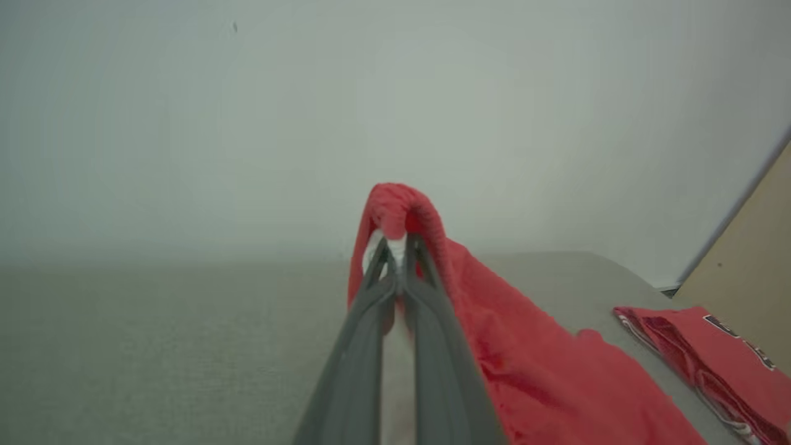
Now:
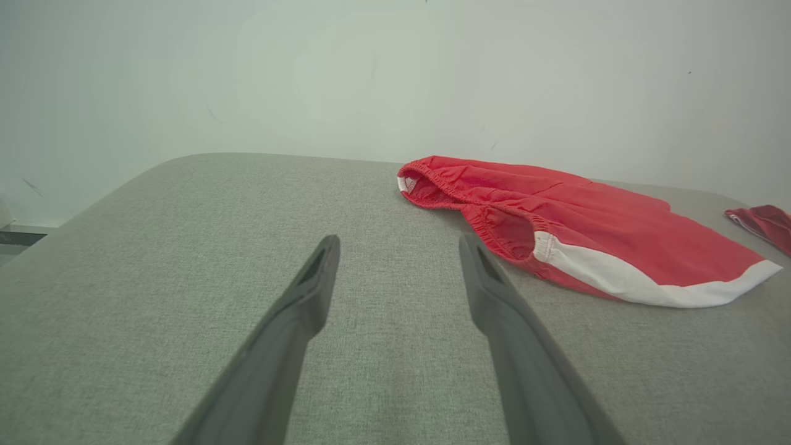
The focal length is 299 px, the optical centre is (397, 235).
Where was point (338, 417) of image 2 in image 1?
out of view
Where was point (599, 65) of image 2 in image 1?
[467, 134]
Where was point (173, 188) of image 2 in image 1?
out of view
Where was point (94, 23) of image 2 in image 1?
out of view
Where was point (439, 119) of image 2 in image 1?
[275, 191]
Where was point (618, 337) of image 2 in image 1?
out of view
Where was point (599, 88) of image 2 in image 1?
[468, 158]
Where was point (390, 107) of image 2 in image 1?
[199, 176]
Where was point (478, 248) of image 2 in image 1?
moved
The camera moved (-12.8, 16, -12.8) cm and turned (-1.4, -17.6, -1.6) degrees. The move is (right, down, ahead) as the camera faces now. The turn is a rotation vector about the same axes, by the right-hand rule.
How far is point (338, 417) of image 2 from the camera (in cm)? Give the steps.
Same point in image 1: out of view, so can't triangulate
Depth ~ 17.0 cm
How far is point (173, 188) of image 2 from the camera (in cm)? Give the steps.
Same point in image 1: out of view, so can't triangulate
Depth ~ 35.8 cm
